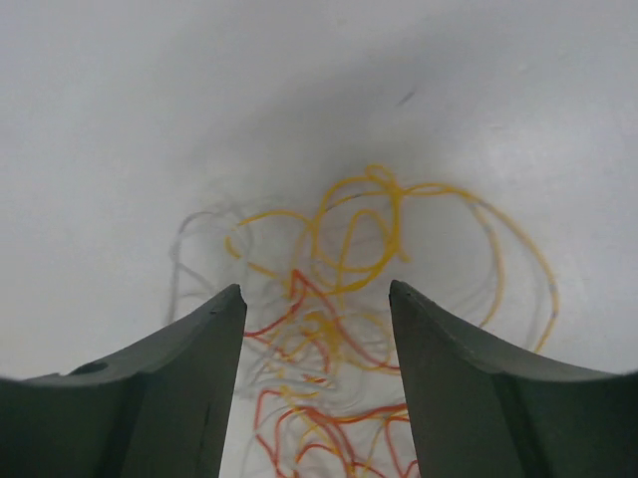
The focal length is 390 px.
- Work out how much farther pixel x=135, y=255 lies from the camera than pixel x=480, y=185 does.
- 56 mm behind.
- What's the range from the camera to pixel x=346, y=405?
- It's about 221 mm away.
- Compute the depth of pixel x=350, y=320 in camera coordinates.
- About 209 mm from the camera.
- Out of pixel x=288, y=374 and pixel x=396, y=311, which one is the farther away?
- Pixel x=288, y=374 sits farther back.
- Please give distance of pixel x=288, y=374 from pixel x=346, y=405.
- approx 37 mm
